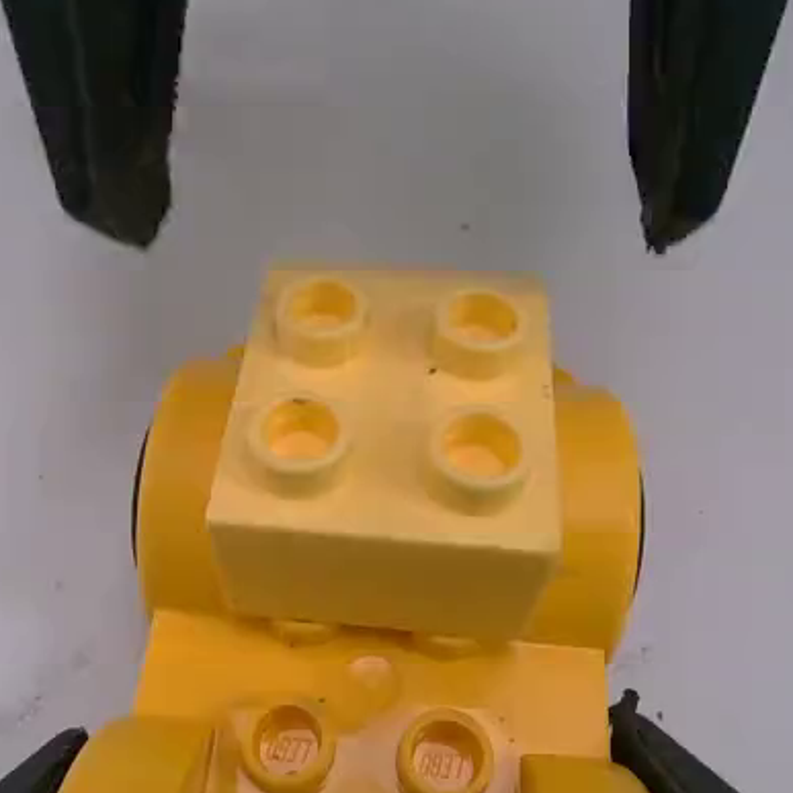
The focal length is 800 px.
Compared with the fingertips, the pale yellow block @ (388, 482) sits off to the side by 0.4 cm to the right.
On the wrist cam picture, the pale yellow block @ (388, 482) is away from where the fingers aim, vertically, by 3.9 cm up.
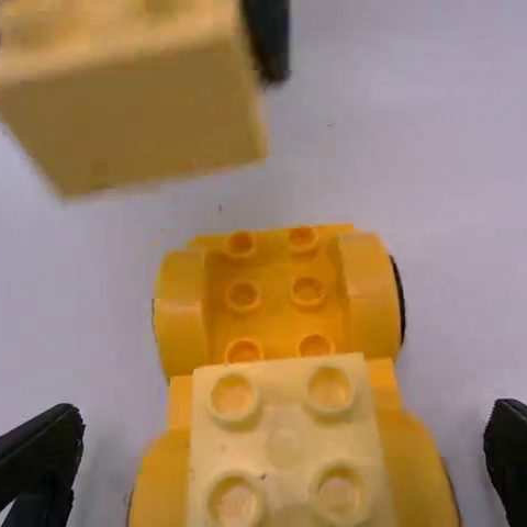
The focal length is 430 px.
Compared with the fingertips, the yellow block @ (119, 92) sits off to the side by 2.1 cm to the left.
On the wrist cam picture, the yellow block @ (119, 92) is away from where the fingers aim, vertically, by 6.9 cm up.
